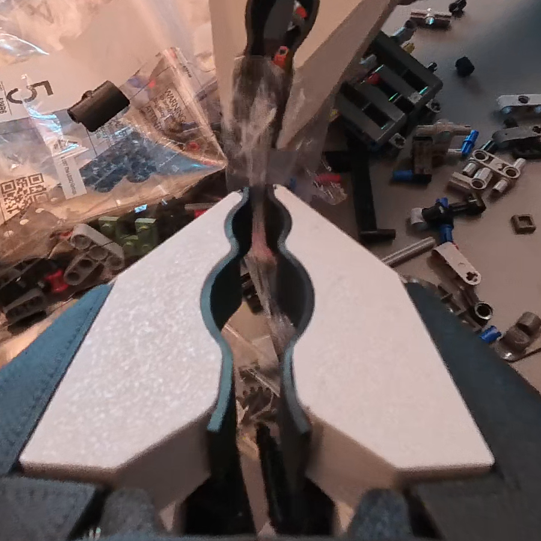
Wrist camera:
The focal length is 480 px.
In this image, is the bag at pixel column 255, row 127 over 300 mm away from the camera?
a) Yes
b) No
b)

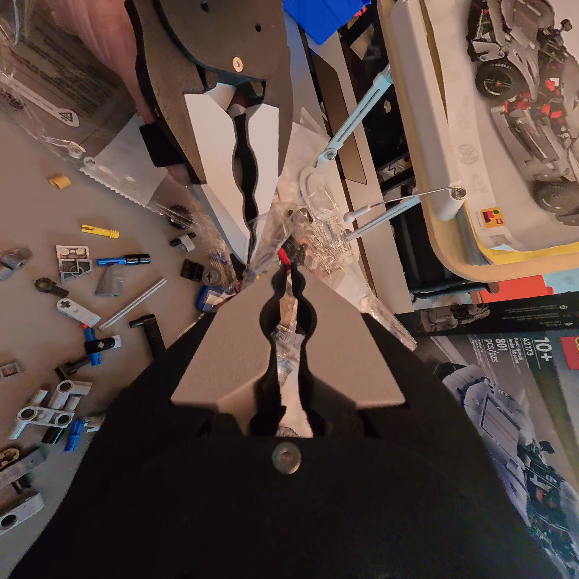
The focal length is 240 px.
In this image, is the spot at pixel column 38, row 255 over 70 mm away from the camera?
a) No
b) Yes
b)

